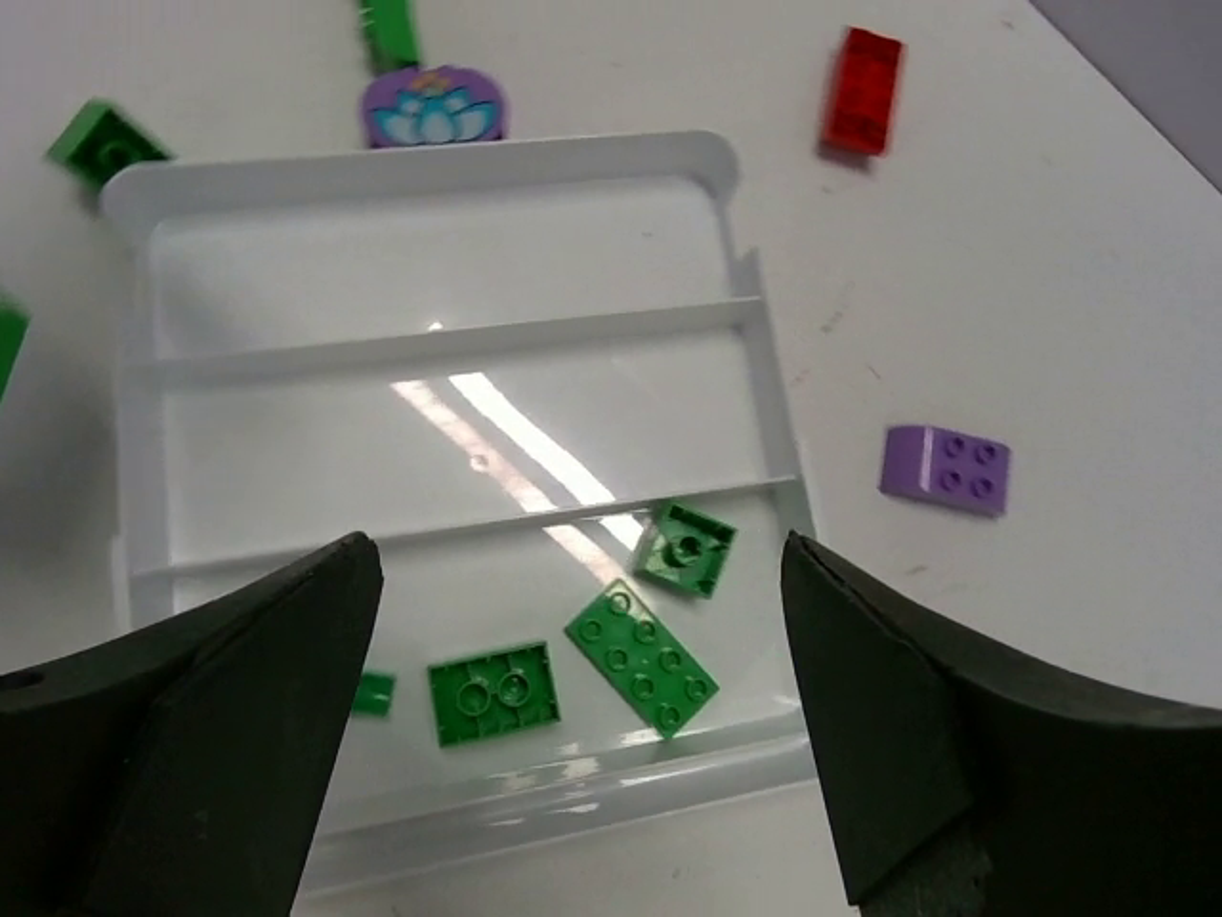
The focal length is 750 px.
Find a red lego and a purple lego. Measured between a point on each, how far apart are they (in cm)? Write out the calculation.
Red lego: pixel (862, 90), depth ≈ 36.9 cm
Purple lego: pixel (946, 469), depth ≈ 34.5 cm
Difference in the image plane ≈ 19.1 cm
Depth difference = 36.9 − 34.5 = 2.4 cm
Total distance = √(difference in the image plane² + depth difference²) = √(19.1² + 2.4²) = 19.3 cm
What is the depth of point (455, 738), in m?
0.292
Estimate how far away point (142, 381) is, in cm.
30.1
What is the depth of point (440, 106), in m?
0.323
